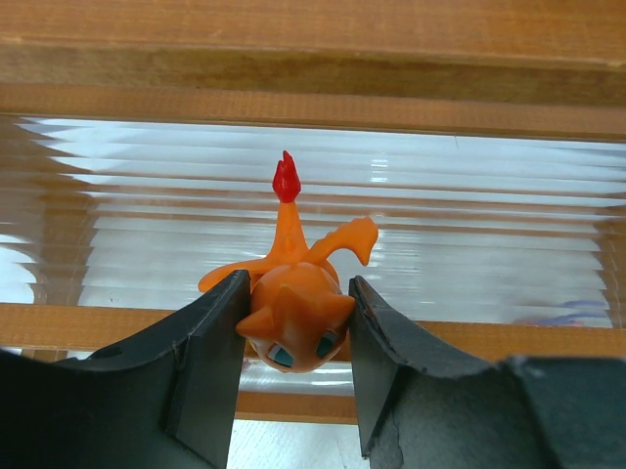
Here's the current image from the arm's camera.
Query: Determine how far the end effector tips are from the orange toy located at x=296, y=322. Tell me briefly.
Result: About 0.024 meters.
